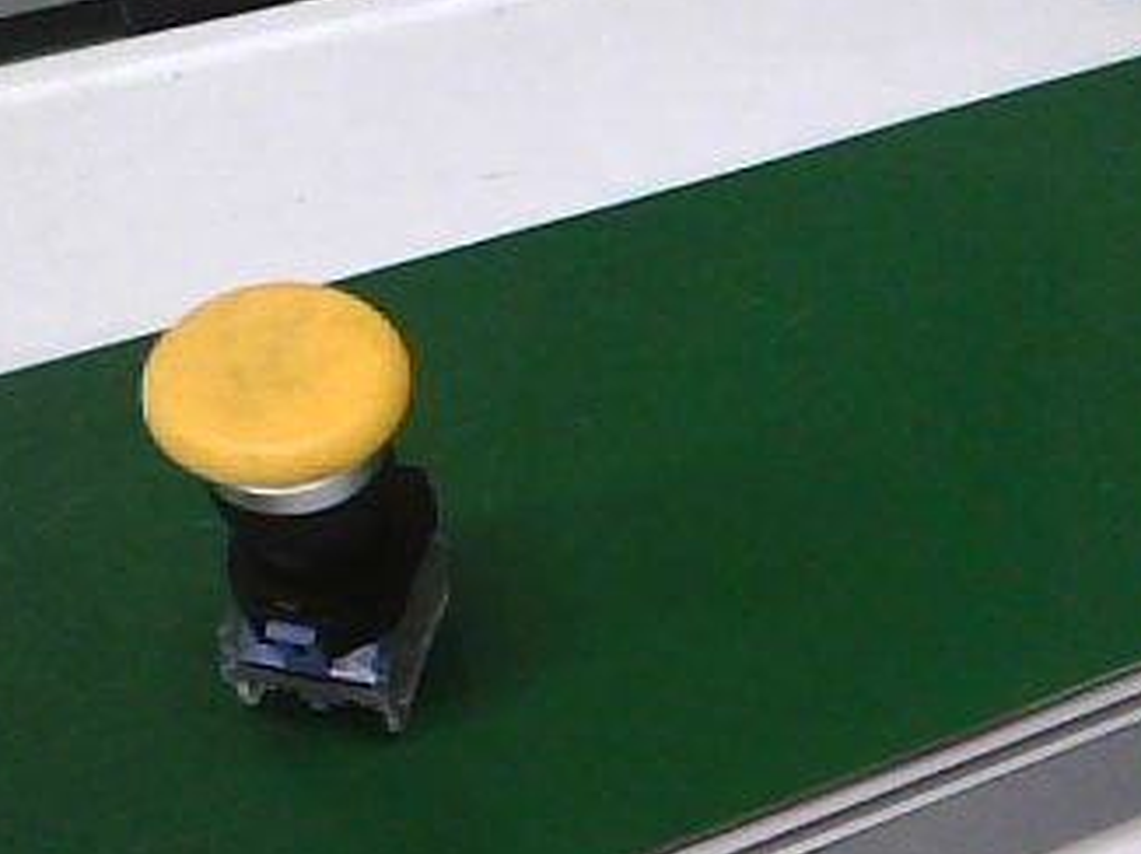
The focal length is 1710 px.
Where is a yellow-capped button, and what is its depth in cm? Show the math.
Position in the image: (278, 383)
Opposite edges: (145, 385), (411, 385)
Apparent span = 411 - 145 = 266 px
True span: about 3.7 cm
Depth = focal length * true span / apparent span = 1710 * 3.7 / 266 = 23.8 cm
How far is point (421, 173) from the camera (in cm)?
47.7
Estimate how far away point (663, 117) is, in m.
0.494
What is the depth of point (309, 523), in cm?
25.8
